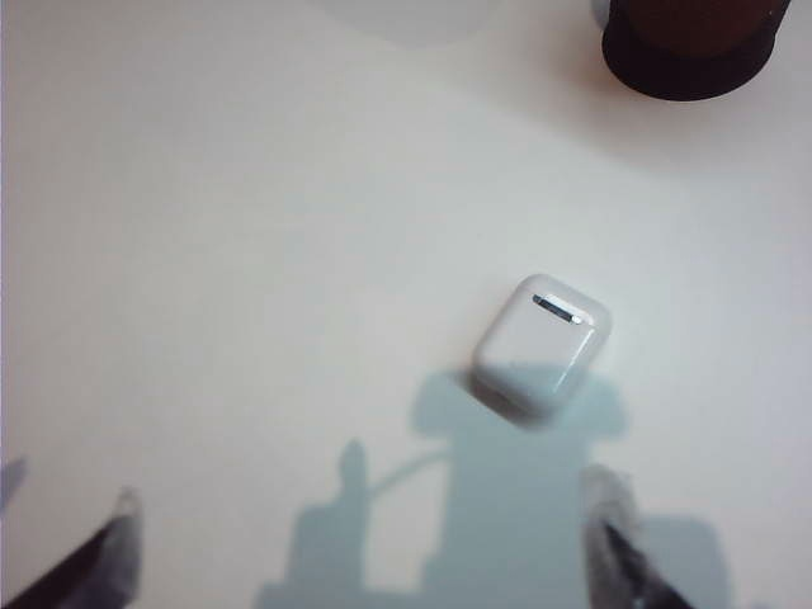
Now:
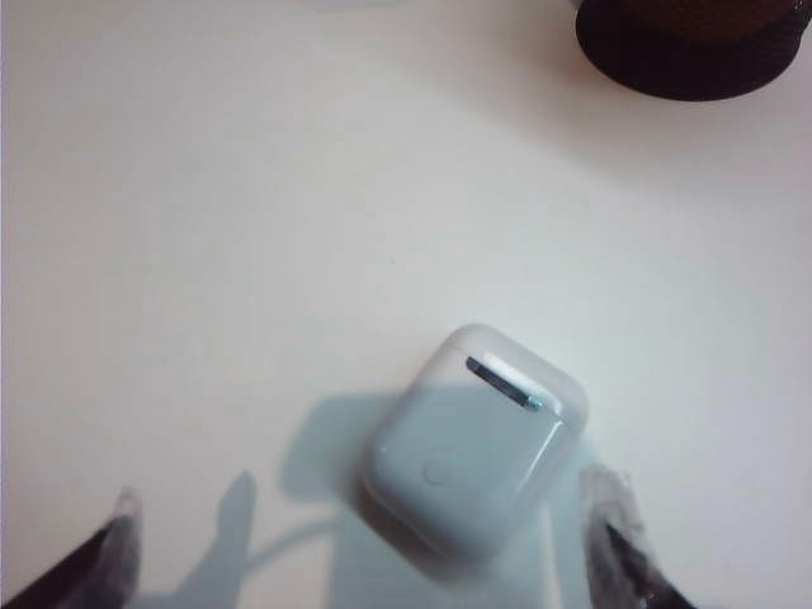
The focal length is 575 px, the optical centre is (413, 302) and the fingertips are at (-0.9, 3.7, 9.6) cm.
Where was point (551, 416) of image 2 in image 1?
[587, 326]
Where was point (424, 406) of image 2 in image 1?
[508, 326]
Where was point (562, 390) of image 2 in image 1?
[594, 311]
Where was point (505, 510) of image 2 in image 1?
[561, 381]
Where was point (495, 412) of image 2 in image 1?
[552, 327]
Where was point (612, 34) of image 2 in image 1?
[628, 55]
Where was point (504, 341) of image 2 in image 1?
[556, 284]
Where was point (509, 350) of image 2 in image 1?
[560, 289]
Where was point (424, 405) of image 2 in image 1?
[508, 326]
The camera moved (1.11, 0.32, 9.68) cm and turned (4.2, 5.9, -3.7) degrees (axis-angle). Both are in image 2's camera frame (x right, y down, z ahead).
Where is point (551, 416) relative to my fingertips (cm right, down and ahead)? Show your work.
In image 1: (587, 326)
Lens distortion: small
With the camera's turn undone = (587, 326) rotated by (-4.2, -5.9, 3.7) degrees = (522, 376)
Disparity in y = 376 - 416 = -40 px
Pixels from centre = 376 - 302 = 74 px
Depth = (focal length * move down - pixels from centre * move ahead) / disparity = (575 * 0.32 - 74 * 9.68) / (-40) = (184 - 716.32) / (-40) = -532.32 / (-40) = 13.3 cm
Right of the camera = (x - centre x) * depth / focal length = (551 - 413) * 13.3 / 575 = 3.2 cm
Down from the camera = (y - centre y) * depth / focal length = (416 - 302) * 13.3 / 575 = 2.6 cm
Offset = (right, down, depth) - fingertips = (3.2, 2.6, 13.3) - (-0.9, 3.7, 9.6) = (4.1, -1.1, 3.7) cm
If I closed now, would that point be between the fingertips? no
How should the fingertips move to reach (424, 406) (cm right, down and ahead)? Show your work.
In image 1: (508, 326)
Lens distortion: small
With the camera's turn undone = (508, 326) rotated by (-4.2, -5.9, 3.7) degrees = (445, 372)
Disparity in y = 372 - 406 = -34 px
Pixels from centre = 372 - 302 = 70 px
Depth = (focal length * move down - pixels from centre * move ahead) / disparity = (575 * 0.32 - 70 * 9.68) / (-34) = (184 - 677.6) / (-34) = -493.6 / (-34) = 14.5 cm
Right of the camera = (x - centre x) * depth / focal length = (424 - 413) * 14.5 / 575 = 0.3 cm
Down from the camera = (y - centre y) * depth / focal length = (406 - 302) * 14.5 / 575 = 2.6 cm
Offset = (right, down, depth) - fingertips = (0.3, 2.6, 14.5) - (-0.9, 3.7, 9.6) = (1.2, -1.1, 4.9) cm
If I closed now, would that point be between the fingertips? no
